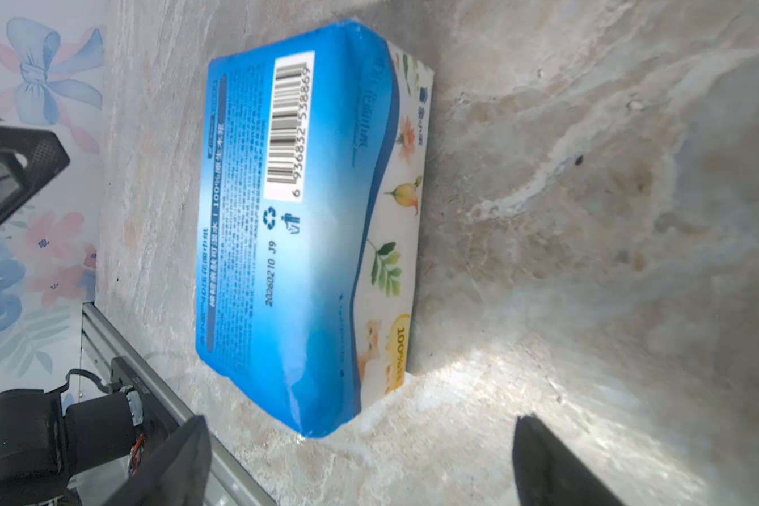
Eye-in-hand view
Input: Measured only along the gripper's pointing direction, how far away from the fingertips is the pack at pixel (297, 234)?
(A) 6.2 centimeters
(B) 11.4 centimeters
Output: A
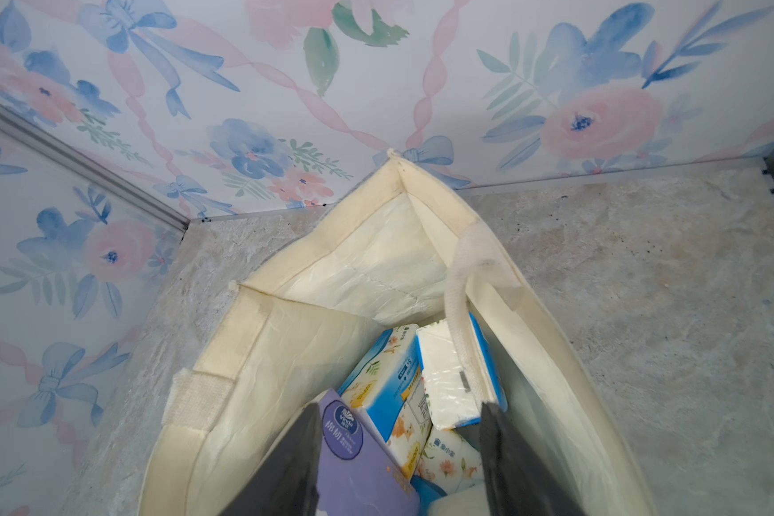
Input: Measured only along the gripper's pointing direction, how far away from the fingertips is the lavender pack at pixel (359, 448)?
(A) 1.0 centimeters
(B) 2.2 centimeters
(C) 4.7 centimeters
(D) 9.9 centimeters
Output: D
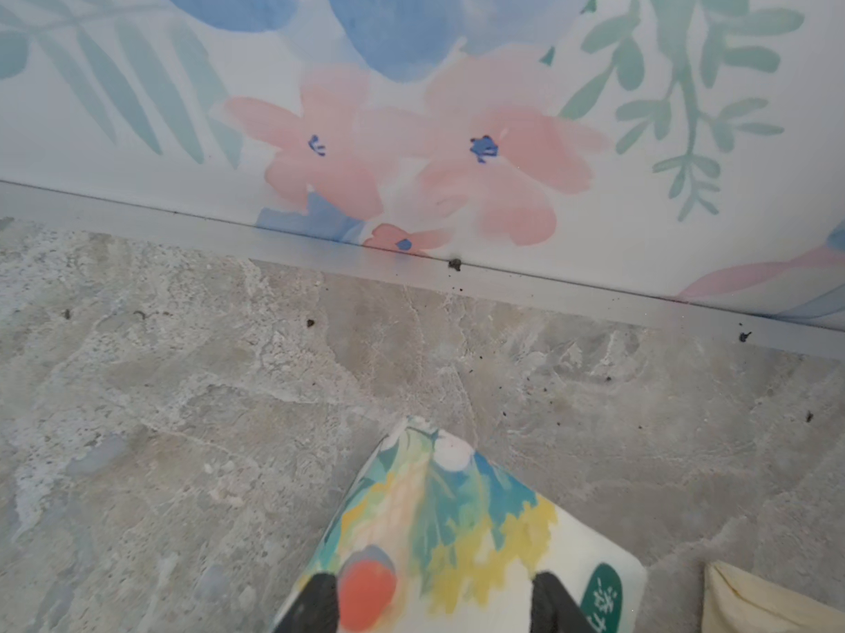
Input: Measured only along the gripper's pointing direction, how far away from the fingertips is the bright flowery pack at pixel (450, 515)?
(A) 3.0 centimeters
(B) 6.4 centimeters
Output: A
